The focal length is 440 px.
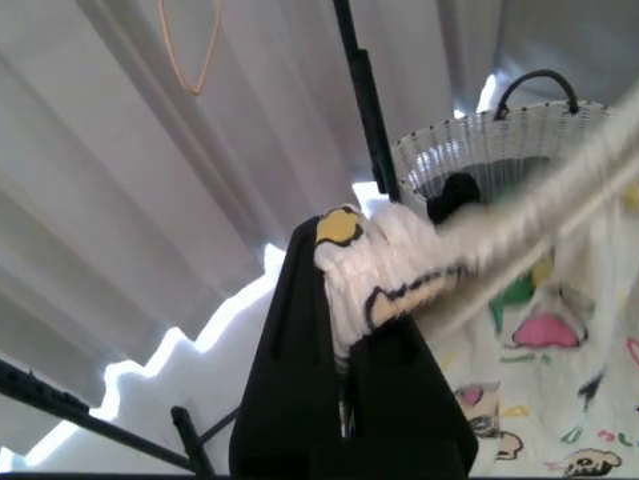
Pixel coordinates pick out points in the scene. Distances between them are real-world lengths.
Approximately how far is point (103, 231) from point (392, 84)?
2.936ft

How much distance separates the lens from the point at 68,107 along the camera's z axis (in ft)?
2.775

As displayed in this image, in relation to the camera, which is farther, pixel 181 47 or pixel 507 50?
pixel 507 50

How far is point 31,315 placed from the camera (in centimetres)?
105.2

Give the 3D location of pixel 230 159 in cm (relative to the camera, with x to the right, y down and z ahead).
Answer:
(-22.9, -20.7, 110.5)

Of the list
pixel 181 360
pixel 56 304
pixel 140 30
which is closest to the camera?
pixel 140 30

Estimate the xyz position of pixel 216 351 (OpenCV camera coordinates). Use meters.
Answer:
(-0.309, 0.332, 1.273)

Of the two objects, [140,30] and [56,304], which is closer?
[140,30]

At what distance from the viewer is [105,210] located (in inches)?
39.36

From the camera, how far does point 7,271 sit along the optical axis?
950 millimetres

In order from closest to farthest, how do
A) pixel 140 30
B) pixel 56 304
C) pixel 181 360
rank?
pixel 140 30 < pixel 56 304 < pixel 181 360

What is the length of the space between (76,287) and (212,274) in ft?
1.213

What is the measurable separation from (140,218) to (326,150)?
543 millimetres

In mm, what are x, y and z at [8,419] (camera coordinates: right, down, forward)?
(-840, 485, 1101)

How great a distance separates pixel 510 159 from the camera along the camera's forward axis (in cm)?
101.1

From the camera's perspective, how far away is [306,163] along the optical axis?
1.244 m

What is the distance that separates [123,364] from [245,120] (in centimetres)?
82.0

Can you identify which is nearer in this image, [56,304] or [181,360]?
[56,304]

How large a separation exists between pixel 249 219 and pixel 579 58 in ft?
3.703

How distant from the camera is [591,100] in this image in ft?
4.728

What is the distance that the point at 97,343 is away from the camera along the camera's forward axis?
119.6 centimetres

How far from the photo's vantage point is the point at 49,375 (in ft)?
3.592

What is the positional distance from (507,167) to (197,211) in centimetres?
77.1
